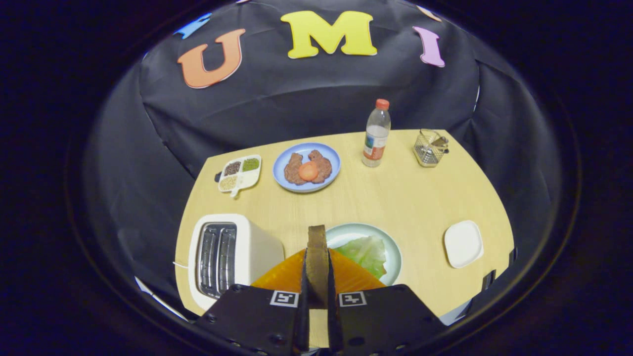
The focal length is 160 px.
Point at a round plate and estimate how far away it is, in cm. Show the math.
Pixel: (302, 149)
Edge pixels: (273, 167), (339, 167)
Span in pixels = 339 - 273 = 66 px
True span ~ 20.6 cm
Depth = focal length * true span / span in pixels = 160 * 20.6 / 66 = 49.9 cm
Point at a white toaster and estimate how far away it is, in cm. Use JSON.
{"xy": [236, 252], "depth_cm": 17.6}
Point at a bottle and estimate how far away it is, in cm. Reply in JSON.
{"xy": [379, 121], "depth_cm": 35.0}
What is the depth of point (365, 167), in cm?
48.7
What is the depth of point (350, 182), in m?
0.454
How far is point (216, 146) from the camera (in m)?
0.646
